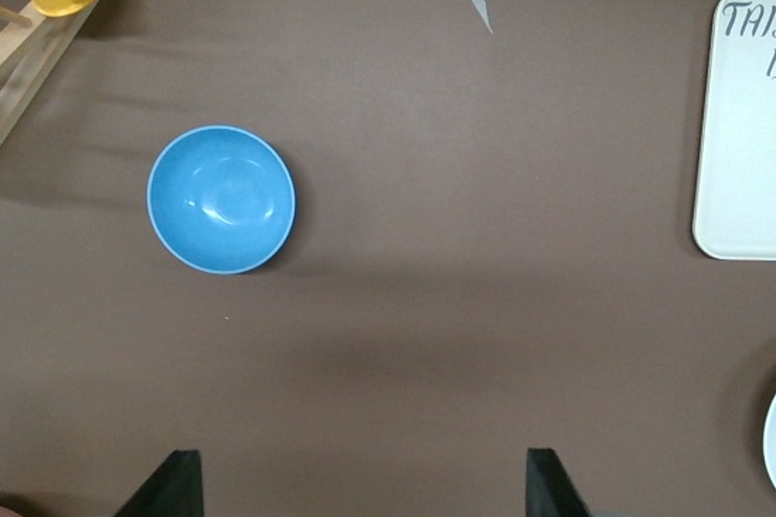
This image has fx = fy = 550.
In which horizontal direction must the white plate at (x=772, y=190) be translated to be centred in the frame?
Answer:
left
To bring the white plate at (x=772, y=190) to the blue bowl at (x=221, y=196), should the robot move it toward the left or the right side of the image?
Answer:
left
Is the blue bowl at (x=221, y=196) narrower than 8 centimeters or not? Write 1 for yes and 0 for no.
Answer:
0
